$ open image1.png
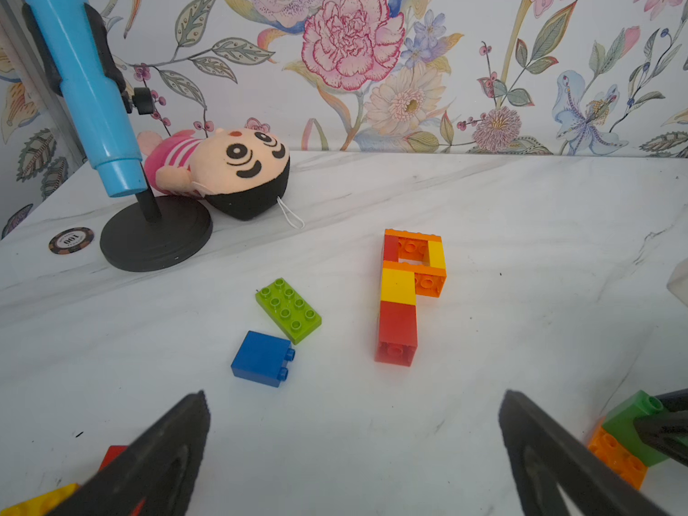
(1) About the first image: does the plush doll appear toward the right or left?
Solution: left
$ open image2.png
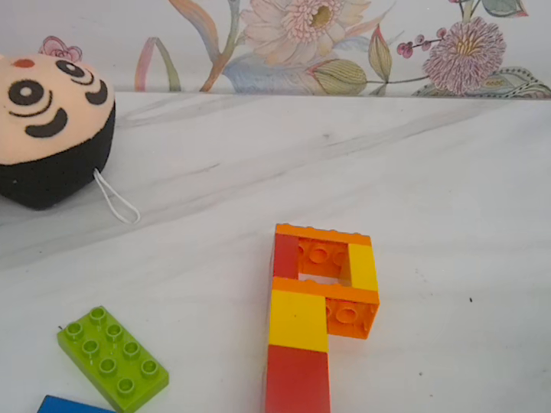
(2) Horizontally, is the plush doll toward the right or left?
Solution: left
